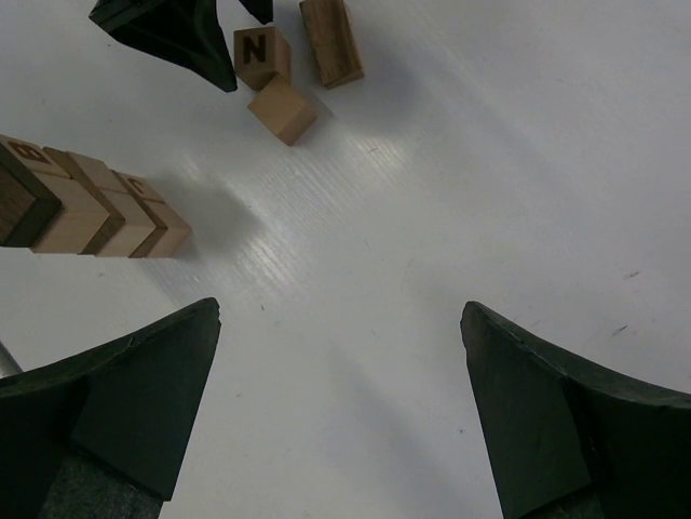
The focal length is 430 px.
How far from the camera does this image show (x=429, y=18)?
289mm

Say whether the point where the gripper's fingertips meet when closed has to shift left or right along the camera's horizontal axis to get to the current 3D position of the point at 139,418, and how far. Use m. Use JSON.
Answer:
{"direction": "left", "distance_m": 0.044}

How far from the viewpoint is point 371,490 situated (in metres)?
0.30

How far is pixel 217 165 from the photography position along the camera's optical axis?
317 millimetres

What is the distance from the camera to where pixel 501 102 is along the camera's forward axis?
0.927 ft

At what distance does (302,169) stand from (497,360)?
227 millimetres

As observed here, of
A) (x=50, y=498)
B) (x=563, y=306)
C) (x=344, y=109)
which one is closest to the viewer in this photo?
(x=50, y=498)

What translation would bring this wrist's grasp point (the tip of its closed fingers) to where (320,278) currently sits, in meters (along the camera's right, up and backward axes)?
(-0.019, 0.003, -0.155)

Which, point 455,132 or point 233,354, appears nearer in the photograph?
point 455,132

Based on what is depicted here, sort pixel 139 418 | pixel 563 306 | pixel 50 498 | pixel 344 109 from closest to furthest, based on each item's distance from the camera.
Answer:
1. pixel 50 498
2. pixel 139 418
3. pixel 563 306
4. pixel 344 109

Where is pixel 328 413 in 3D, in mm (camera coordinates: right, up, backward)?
(-18, -112, -305)

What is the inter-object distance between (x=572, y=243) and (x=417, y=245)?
10.1 cm

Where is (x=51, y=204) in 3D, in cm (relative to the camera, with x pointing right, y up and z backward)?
(-14.3, 2.5, -19.8)

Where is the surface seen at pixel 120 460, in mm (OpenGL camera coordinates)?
(-50, -43, -89)

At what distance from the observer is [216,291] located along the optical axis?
1.043ft

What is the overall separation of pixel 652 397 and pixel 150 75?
36.7 cm

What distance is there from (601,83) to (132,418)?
313 mm

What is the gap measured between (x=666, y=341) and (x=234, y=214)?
0.996 ft

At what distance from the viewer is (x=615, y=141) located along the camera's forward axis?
10.67 inches

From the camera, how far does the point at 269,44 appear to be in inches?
10.95

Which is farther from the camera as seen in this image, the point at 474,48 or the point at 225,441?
the point at 225,441

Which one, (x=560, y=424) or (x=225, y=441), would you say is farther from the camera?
(x=225, y=441)

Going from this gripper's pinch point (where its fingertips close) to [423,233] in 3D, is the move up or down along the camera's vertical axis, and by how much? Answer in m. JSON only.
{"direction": "up", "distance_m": 0.035}

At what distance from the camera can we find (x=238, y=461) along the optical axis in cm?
31.7

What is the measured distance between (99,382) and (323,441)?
0.820 ft

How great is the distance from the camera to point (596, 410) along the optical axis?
66 millimetres

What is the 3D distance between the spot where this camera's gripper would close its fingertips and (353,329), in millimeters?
155
